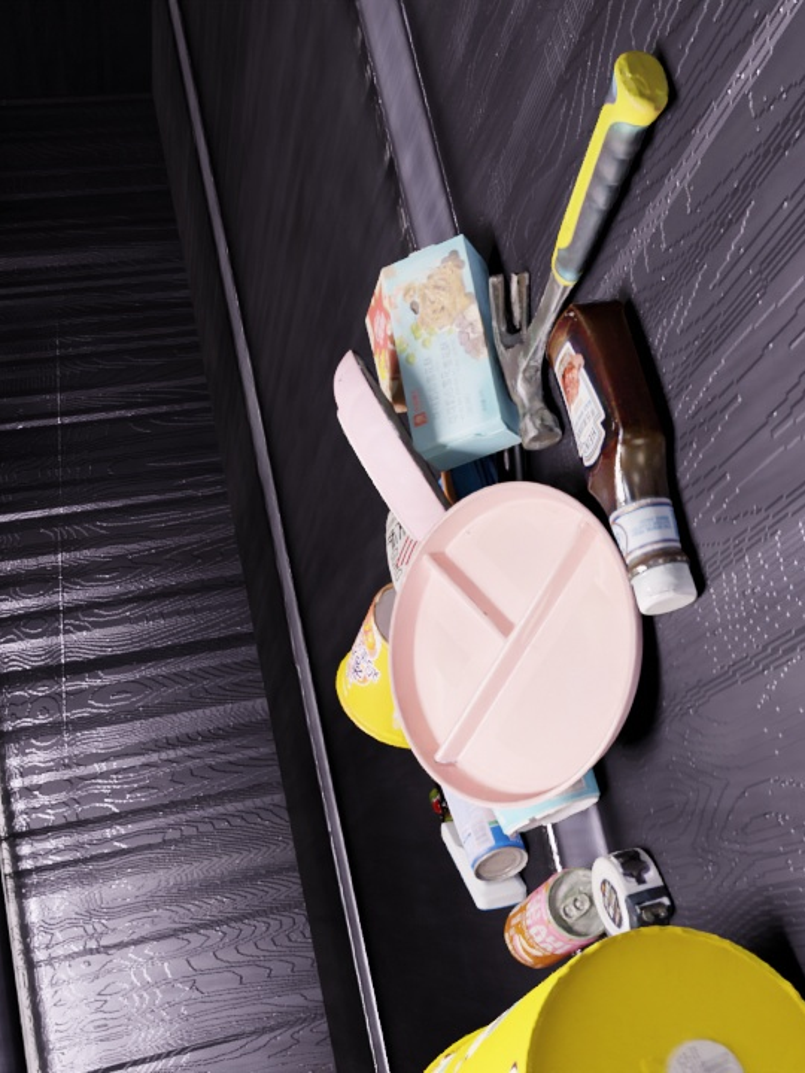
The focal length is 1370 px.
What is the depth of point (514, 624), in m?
0.952
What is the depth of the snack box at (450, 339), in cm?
106.7
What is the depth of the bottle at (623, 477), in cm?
84.5
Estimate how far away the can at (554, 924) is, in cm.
109.5
